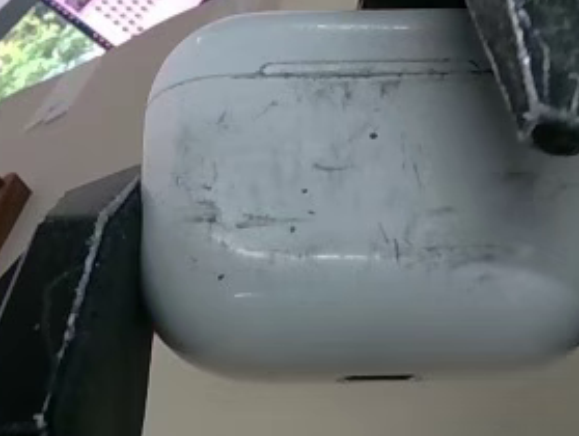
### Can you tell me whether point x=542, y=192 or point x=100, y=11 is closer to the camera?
Point x=542, y=192

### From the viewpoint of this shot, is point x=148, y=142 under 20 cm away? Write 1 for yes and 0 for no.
1

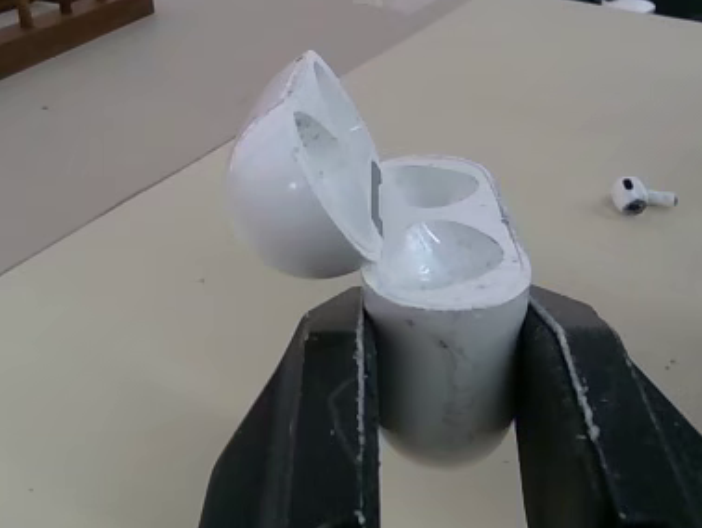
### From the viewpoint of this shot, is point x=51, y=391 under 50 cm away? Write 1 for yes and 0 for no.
1

